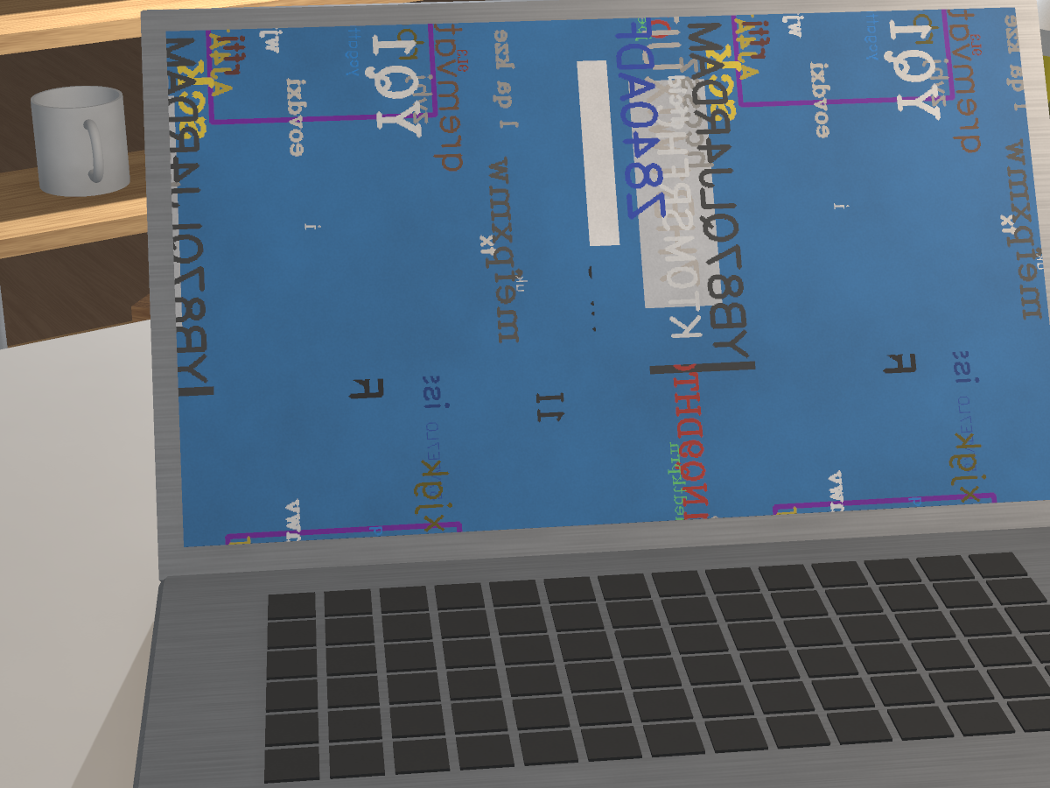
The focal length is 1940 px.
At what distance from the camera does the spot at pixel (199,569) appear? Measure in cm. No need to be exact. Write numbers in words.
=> Sixty-eight centimetres.
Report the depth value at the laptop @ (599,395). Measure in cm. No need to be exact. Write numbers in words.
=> Seventy centimetres.
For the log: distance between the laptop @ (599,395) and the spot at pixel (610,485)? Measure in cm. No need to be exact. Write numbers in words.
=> Three centimetres.
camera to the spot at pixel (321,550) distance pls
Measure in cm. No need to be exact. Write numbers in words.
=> Sixty-eight centimetres.
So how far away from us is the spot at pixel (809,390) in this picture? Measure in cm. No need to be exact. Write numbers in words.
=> Seventy-one centimetres.
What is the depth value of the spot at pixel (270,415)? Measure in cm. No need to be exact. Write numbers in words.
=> Sixty-nine centimetres.
